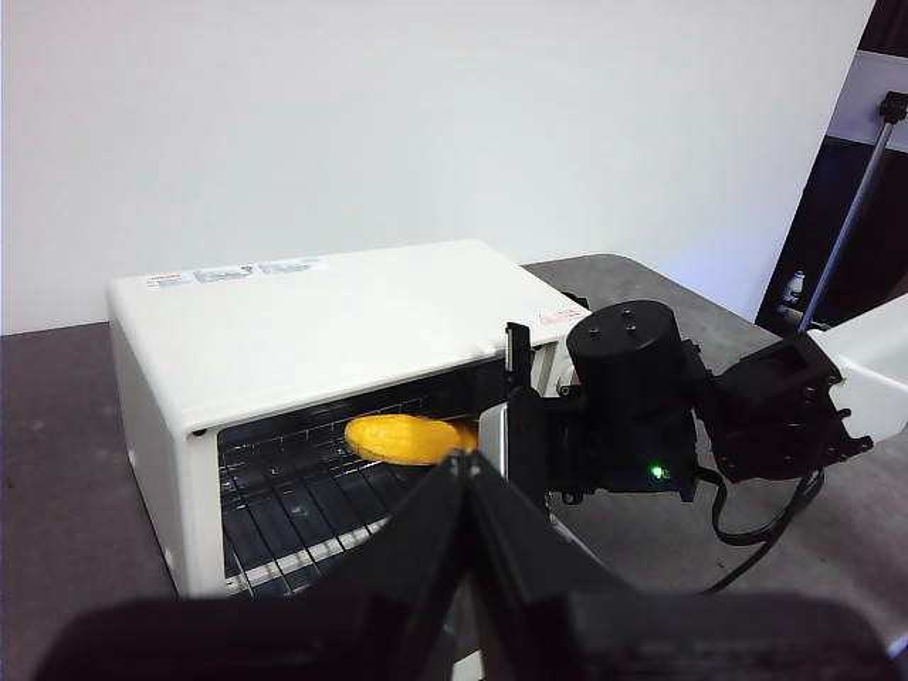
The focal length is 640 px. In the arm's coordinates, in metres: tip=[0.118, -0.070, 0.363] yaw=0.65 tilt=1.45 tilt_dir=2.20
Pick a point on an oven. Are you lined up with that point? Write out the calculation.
Oven: pixel (342, 319)
Spot straight below the gripper: below the picture
Gap right in the picture ≈ -0.075 m
Gap up in the picture ≈ 0.346 m
Picture right, in the arm's axes = (cos(yaw), sin(yaw)) = (cos(0.65), sin(0.65)) = (0.796, 0.605)
Picture up, in the arm's axes = (-sin(yaw), cos(yaw)) = (-0.605, 0.796)
Move = gap right * picture right + gap up * picture up = -0.075 * (0.796, 0.605) + 0.346 * (-0.605, 0.796) = (-0.269, 0.230) m
New position = tip + move = (0.118, -0.070) + (-0.269, 0.230) = (-0.151, 0.160) m
Distance to move = sqrt((-0.269)^2 + 0.230^2) = 0.354 m
Lined up (within 0.02 m)? 0.354 >= 0.02, so no
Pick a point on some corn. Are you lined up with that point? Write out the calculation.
Corn: pixel (405, 439)
Spot straight below the gripper: below the picture
Gap right in the picture ≈ -0.017 m
Gap up in the picture ≈ 0.278 m
Picture right, in the arm's axes = (cos(yaw), sin(yaw)) = (cos(0.65), sin(0.65)) = (0.796, 0.605)
Picture up, in the arm's axes = (-sin(yaw), cos(yaw)) = (-0.605, 0.796)
Move = gap right * picture right + gap up * picture up = -0.017 * (0.796, 0.605) + 0.278 * (-0.605, 0.796) = (-0.182, 0.211) m
New position = tip + move = (0.118, -0.070) + (-0.182, 0.211) = (-0.064, 0.141) m
Distance to move = sqrt((-0.182)^2 + 0.211^2) = 0.279 m
Lined up (within 0.02 m)? 0.279 >= 0.02, so no
